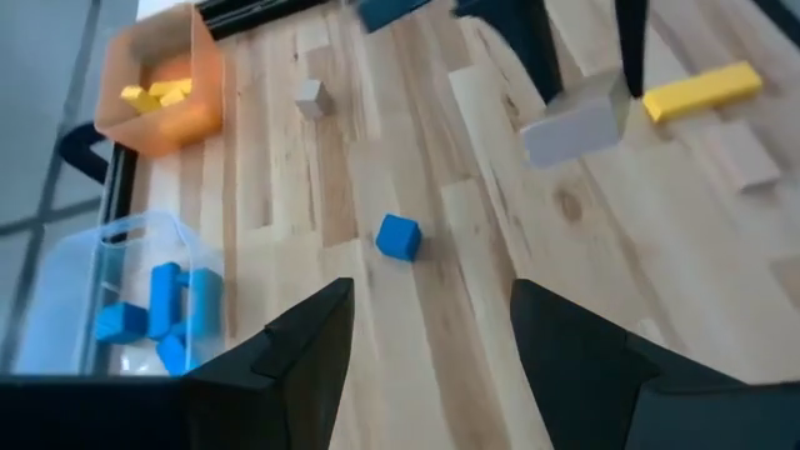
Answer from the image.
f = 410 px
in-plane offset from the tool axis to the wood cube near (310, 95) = Left by 11.6 cm; up by 4.1 cm.
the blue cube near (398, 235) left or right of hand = Left.
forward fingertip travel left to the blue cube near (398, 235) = 24.1 cm.
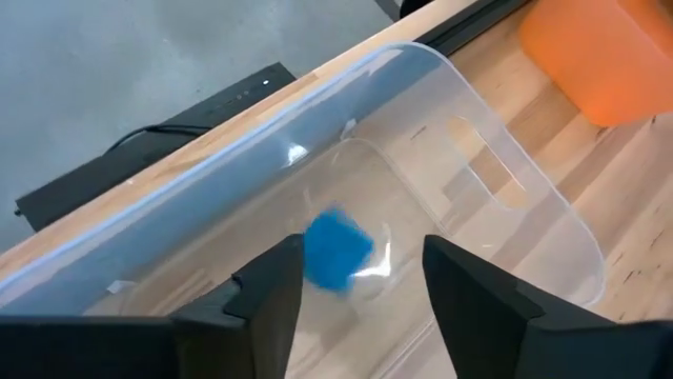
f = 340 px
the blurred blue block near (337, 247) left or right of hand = Left.
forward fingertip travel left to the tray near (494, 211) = 11.5 cm.
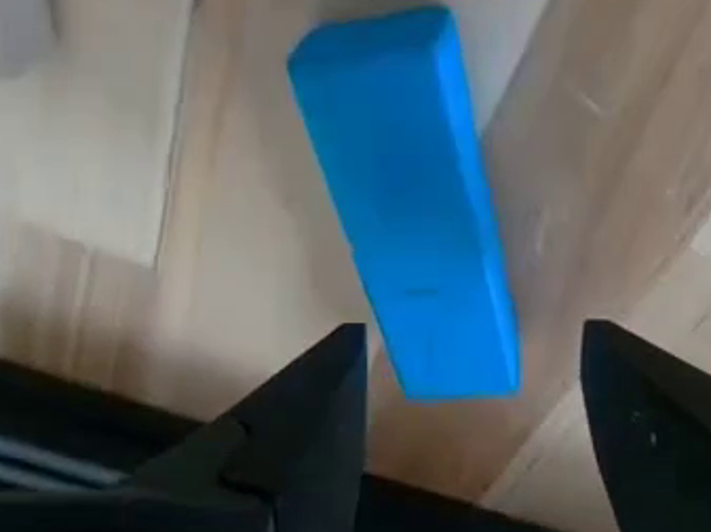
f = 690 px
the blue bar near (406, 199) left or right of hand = Left.
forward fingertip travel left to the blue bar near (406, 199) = 1.3 cm.
